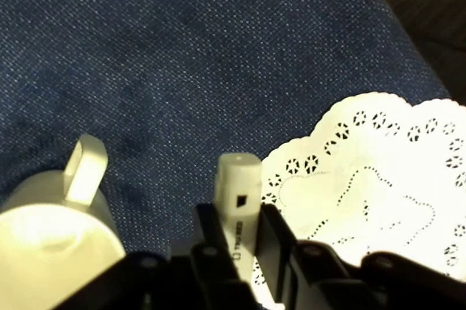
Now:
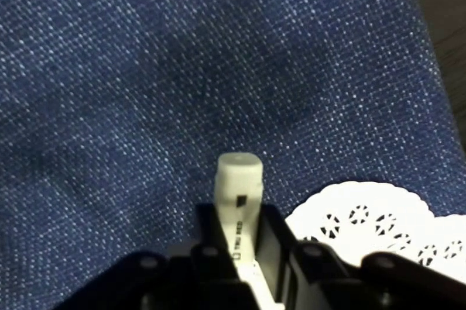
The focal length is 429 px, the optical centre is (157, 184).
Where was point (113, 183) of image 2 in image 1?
[194, 138]
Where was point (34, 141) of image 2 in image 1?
[142, 124]
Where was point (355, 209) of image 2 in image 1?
[356, 115]
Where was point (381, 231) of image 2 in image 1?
[378, 126]
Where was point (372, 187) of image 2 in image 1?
[364, 97]
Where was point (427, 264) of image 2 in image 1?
[416, 141]
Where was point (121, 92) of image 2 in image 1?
[188, 79]
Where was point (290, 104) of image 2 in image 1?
[296, 57]
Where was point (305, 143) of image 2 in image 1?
[312, 80]
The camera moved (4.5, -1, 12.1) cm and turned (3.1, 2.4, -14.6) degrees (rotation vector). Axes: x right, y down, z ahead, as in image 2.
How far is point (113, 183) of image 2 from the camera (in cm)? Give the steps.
Match in image 1: (194, 138)
Lens distortion: small
Without the rotation = (194, 138) rotated by (-3.1, -2.4, 14.6) degrees = (183, 170)
Shift in x = 183 - 113 = 70 px
Pixels from centre = 183 - 157 = 26 px
Depth = (focal length * move right - pixels from centre * move ahead) / shift = (429 * 4.5 - 26 * 12.1) / 70 = (1930.5 - 314.6) / 70 = 1615.9 / 70 = 23.1 cm
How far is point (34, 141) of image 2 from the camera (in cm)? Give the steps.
Match in image 1: (142, 124)
Lens distortion: small
Without the rotation = (142, 124) rotated by (-3.1, -2.4, 14.6) degrees = (137, 143)
Shift in x = 137 - 34 = 103 px
Pixels from centre = 137 - 157 = -20 px
Depth = (focal length * move right - pixels from centre * move ahead) / shift = (429 * 4.5 - (-20) * 12.1) / 103 = (1930.5 - (-242)) / 103 = 2172.5 / 103 = 21.1 cm
